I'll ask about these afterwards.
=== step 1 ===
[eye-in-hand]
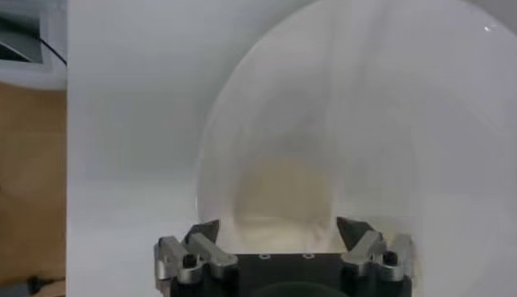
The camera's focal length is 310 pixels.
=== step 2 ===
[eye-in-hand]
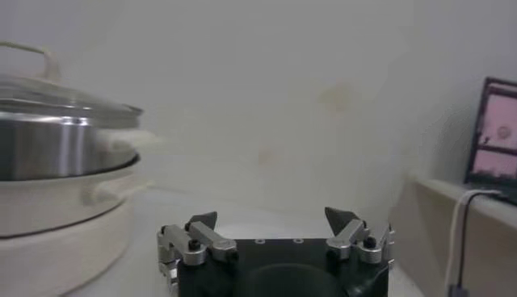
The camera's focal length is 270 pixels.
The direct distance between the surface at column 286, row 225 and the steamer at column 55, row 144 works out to 18.5 inches.
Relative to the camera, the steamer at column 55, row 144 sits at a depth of 10.2 inches.
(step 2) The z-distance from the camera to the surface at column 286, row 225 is 24.1 inches.
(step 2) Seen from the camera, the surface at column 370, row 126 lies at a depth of 26.9 inches.
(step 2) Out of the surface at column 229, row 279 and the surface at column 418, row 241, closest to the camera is the surface at column 229, row 279.
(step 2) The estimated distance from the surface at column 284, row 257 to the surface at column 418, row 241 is 28.4 inches.
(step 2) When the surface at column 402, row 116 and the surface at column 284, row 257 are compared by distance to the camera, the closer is the surface at column 284, row 257.
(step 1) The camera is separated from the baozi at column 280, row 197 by 9.9 inches.
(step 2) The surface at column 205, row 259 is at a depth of 5.9 inches.
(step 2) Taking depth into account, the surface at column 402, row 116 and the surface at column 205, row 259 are 26.6 inches apart.
